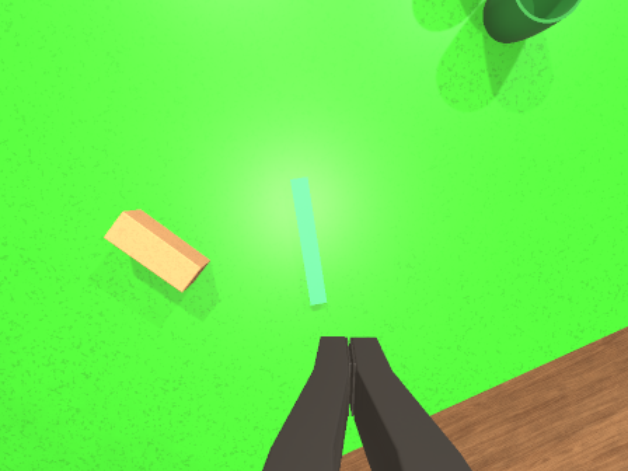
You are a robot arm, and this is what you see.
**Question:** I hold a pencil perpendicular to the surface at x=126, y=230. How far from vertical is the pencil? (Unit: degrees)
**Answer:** Approximately 0°.

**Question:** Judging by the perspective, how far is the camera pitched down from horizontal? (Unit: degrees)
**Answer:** Approximately 82°.

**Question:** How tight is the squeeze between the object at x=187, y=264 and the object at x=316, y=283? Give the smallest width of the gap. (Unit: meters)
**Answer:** Approximately 0.08 metres.

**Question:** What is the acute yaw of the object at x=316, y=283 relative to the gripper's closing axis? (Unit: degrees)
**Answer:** Approximately 81°.

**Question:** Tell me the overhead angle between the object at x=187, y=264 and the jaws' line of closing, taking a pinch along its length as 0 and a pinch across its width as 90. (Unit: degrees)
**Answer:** Approximately 38°.

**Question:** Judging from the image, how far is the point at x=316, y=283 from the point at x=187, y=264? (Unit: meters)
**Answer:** Approximately 0.11 metres.

